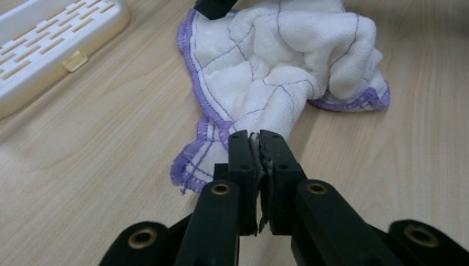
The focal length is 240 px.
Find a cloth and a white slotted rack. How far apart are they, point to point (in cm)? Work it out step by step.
Cloth: at (285, 54), depth ≈ 16.3 cm
White slotted rack: at (58, 30), depth ≈ 20.4 cm
Difference in the image plane ≈ 18.9 cm
Depth difference = 20.4 - 16.3 = 4.1 cm
Straight-line distance = sqrt(difference in the image plane^2 + depth difference^2) = sqrt(18.9^2 + 4.1^2) = 19.3 cm
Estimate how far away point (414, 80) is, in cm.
18.3
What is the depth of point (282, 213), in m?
0.074
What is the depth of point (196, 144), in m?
0.134
